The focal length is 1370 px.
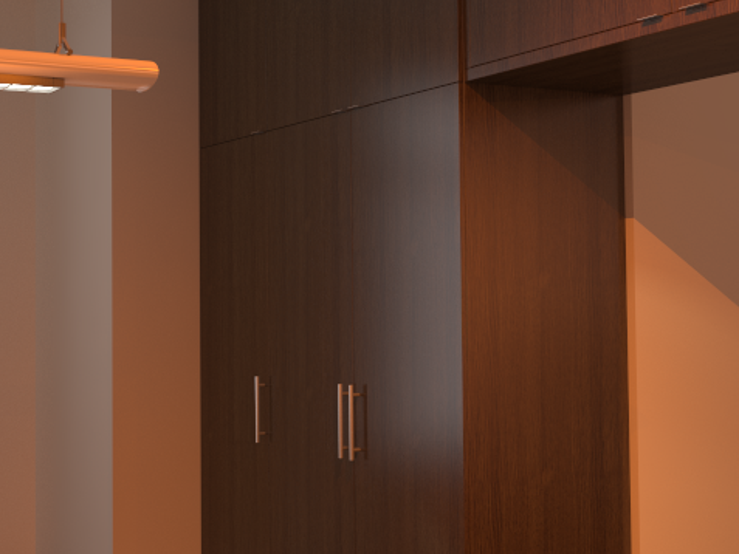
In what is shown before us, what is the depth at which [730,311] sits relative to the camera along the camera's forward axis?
15.2 feet

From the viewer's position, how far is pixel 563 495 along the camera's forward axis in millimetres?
4312

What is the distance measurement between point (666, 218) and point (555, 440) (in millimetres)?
825

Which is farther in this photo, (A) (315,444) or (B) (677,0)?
(A) (315,444)

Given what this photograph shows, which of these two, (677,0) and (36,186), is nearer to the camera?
(677,0)

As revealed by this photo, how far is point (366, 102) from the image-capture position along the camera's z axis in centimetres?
461

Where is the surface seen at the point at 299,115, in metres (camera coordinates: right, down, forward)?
(-0.26, -0.59, 5.02)

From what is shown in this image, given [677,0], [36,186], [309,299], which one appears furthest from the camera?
[36,186]

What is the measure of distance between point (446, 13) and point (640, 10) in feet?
2.79

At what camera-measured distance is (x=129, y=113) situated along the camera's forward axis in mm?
5650

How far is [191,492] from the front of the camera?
18.9ft

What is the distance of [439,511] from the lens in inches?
167

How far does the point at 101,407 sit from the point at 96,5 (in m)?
1.70

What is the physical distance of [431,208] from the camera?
14.0ft

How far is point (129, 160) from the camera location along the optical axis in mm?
5647

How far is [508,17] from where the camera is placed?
13.0 ft

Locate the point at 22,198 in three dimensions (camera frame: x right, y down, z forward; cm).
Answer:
(-165, -37, 647)

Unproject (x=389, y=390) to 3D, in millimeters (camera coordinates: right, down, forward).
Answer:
(64, 370, 4484)

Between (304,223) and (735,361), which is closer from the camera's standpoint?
(735,361)

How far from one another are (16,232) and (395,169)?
8.76 feet

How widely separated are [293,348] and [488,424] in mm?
1108

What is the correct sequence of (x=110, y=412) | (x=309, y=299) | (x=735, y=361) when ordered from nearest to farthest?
(x=735, y=361) < (x=309, y=299) < (x=110, y=412)

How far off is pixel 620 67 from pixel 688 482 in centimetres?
143
